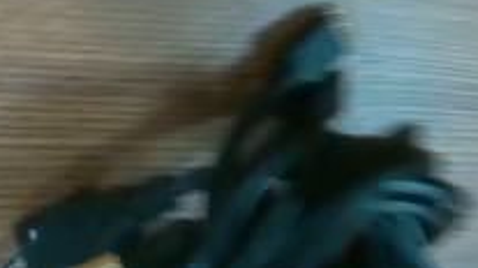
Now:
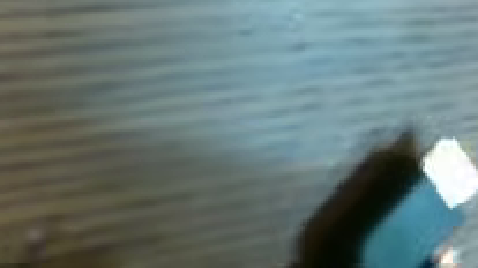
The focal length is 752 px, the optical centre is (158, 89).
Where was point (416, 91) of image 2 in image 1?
[356, 117]
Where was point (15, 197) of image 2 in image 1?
[162, 137]
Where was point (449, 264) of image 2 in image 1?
hidden
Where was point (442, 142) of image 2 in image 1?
hidden
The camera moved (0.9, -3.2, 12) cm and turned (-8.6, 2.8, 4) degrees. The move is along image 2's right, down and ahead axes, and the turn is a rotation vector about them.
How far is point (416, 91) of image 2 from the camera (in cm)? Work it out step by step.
In image 1: (356, 117)
Lens distortion: small
With the camera's turn undone = (356, 117) rotated by (8.6, -2.8, -4) degrees = (316, -8)
Shift in x = 316 − 416 = -100 px
Pixels from centre = 316 − 158 = 158 px
Depth = (focal length × move right − pixels from centre × move ahead) / shift = (752 × 0.9 − 158 × 12) / (-100) = (676.8 − 1896) / (-100) = -1219.2 / (-100) = 12.2 cm
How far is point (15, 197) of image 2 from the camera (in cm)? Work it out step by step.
In image 1: (162, 137)
Lens distortion: small
With the camera's turn undone = (162, 137) rotated by (8.6, -2.8, -4) degrees = (125, 25)
Shift in y = 25 − 197 = -172 px
Pixels from centre = 25 − 89 = -64 px
Depth = (focal length × move down − pixels from centre × move ahead) / shift = (752 × (-3.2) − (-64) × 12) / (-172) = (-2406.4 − (-768)) / (-172) = -1638.4 / (-172) = 9.5 cm
